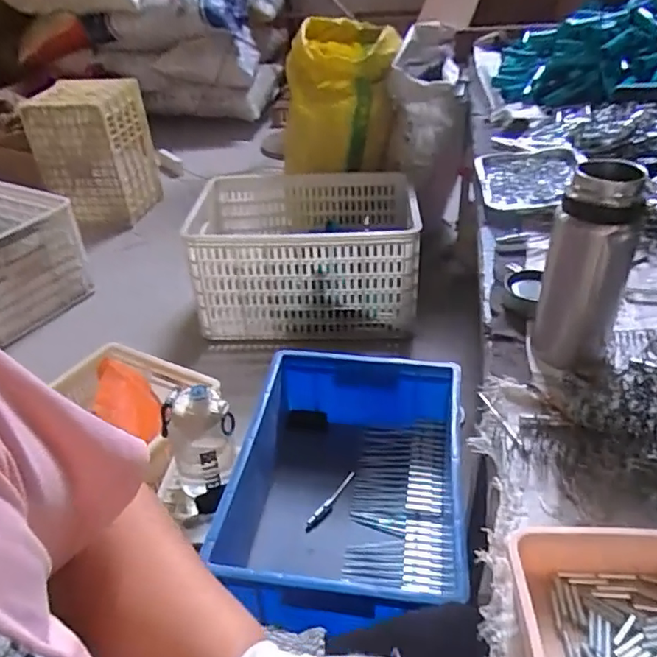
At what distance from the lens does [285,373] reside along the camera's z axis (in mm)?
973

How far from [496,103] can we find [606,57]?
26.8 cm

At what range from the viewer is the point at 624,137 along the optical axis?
1104 mm

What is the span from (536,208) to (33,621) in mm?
878

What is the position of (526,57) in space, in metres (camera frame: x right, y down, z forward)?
(0.522, -0.716, 1.528)

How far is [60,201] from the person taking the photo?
1.867m

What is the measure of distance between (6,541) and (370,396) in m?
0.763

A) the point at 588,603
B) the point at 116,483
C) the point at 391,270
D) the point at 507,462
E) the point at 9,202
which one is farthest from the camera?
the point at 9,202

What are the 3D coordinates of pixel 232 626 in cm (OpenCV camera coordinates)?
(-5.1, 15.9, 31.0)

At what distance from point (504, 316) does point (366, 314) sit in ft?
3.106

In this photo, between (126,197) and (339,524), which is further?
(126,197)

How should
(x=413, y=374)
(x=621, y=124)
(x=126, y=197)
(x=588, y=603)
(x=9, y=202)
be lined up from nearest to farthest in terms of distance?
(x=588, y=603) < (x=413, y=374) < (x=621, y=124) < (x=9, y=202) < (x=126, y=197)

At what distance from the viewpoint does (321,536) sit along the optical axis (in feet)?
2.744

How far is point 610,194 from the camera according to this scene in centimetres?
52.3

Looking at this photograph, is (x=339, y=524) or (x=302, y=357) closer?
(x=339, y=524)

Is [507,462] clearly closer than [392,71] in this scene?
Yes

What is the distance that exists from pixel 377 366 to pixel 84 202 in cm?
194.1

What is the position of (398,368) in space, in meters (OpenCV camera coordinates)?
(0.114, 0.065, 0.940)

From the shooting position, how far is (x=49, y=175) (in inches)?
92.81

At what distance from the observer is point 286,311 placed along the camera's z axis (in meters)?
1.657

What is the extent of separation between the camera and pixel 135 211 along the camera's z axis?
248.1cm

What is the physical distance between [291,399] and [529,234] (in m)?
0.468

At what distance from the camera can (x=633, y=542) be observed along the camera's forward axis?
417 mm
